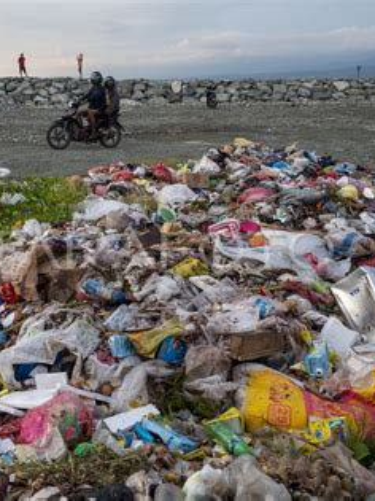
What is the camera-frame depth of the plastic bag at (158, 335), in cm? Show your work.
Edge pixels: (133, 347), (184, 331)
Actual size across the view ≈ 29.1 cm
Size in pixels = √((184 − 133)² + (347 − 331)²) = 53 px
Focal length ≈ 600 px
Distance from the camera = focal length × actual size / size in pixels = 600 × 29.1 / 53 = 329.4 cm
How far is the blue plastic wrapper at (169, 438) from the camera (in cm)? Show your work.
Edge pixels: (133, 425), (197, 447)
Actual size across the view ≈ 29.4 cm
Size in pixels = √((197 − 133)² + (447 − 425)²) = 68 px
Distance from the camera = focal length × actual size / size in pixels = 600 × 29.4 / 68 = 259.4 cm
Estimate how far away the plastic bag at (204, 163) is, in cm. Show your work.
Edge pixels: (193, 166), (220, 169)
Actual size across the view ≈ 37.7 cm
Size in pixels = √((220 − 193)² + (169 − 166)²) = 27 px
Distance from the camera = focal length × actual size / size in pixels = 600 × 37.7 / 27 = 837.8 cm
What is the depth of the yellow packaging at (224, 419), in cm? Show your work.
Edge pixels: (204, 423), (242, 432)
Actual size across the view ≈ 17.6 cm
Size in pixels = √((242 − 204)² + (432 − 423)²) = 39 px
Distance from the camera = focal length × actual size / size in pixels = 600 × 17.6 / 39 = 270.8 cm
